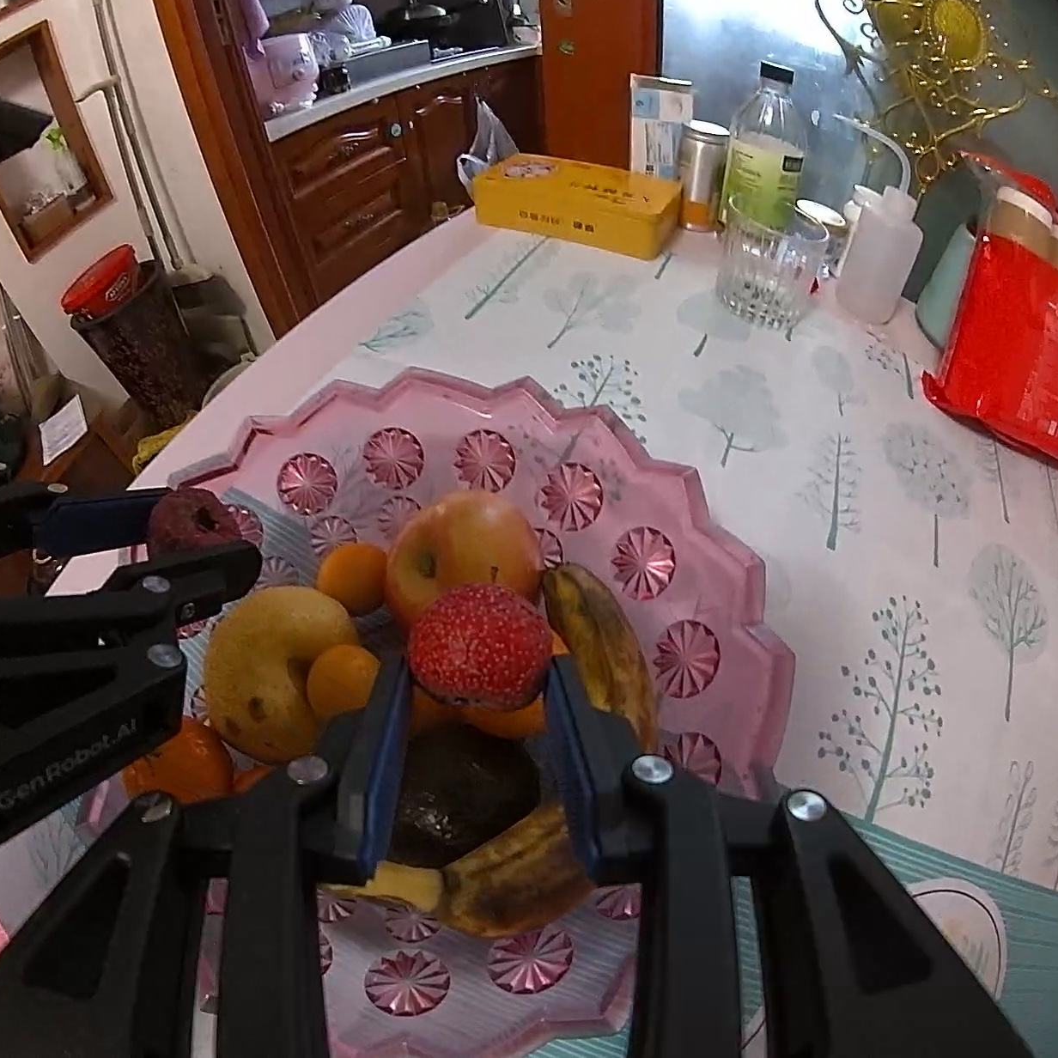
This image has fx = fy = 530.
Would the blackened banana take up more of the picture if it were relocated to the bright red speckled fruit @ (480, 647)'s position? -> yes
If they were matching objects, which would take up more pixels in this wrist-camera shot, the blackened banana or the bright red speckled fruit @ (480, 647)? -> the bright red speckled fruit
